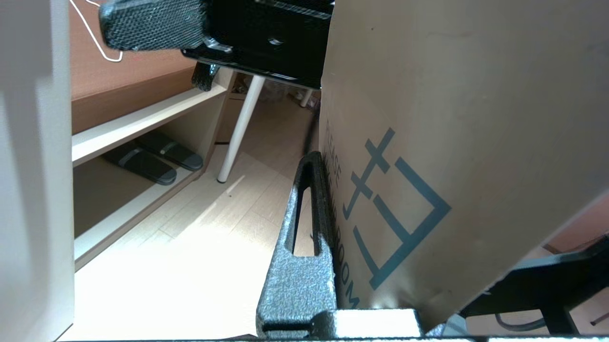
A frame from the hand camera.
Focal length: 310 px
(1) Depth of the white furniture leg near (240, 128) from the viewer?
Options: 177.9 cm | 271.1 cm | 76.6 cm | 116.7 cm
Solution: 116.7 cm
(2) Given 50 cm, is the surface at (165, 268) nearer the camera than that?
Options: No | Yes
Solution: No
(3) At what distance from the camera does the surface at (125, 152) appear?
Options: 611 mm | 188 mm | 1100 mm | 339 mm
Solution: 1100 mm
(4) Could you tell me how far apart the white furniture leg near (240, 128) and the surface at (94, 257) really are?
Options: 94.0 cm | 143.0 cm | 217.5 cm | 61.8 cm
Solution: 61.8 cm
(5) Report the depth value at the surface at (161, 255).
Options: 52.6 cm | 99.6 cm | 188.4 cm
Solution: 99.6 cm
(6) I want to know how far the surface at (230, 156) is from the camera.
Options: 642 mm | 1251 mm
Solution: 1251 mm
